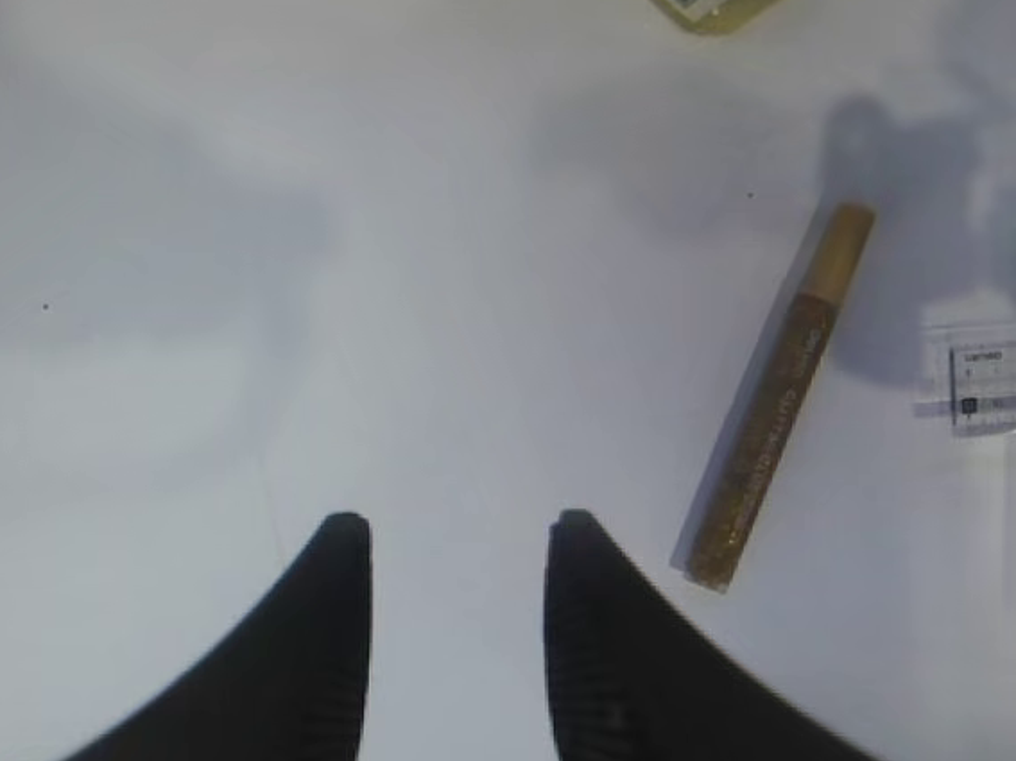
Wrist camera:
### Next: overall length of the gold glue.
around 12.9 cm

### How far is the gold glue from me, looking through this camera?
around 28.0 cm

